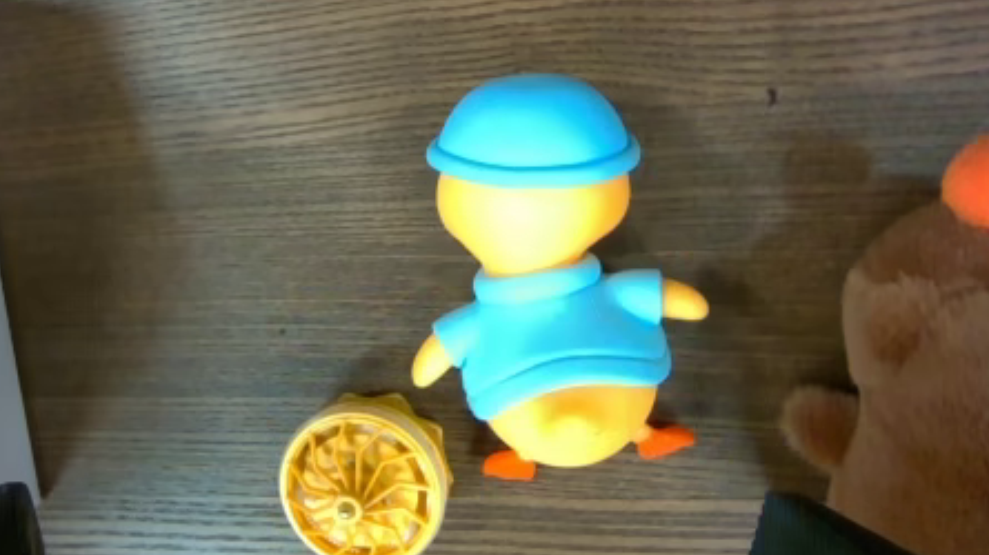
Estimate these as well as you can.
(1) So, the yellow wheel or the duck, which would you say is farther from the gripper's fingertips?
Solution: the yellow wheel
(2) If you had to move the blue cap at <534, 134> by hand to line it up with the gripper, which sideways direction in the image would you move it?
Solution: left
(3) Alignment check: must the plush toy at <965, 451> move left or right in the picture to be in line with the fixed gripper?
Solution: left
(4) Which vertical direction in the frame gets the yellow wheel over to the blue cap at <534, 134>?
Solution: up
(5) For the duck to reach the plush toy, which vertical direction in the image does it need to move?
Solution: down
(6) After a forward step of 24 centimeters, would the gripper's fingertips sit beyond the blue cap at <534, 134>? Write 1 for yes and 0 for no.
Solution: 1
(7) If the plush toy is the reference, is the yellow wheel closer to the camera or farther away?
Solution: farther
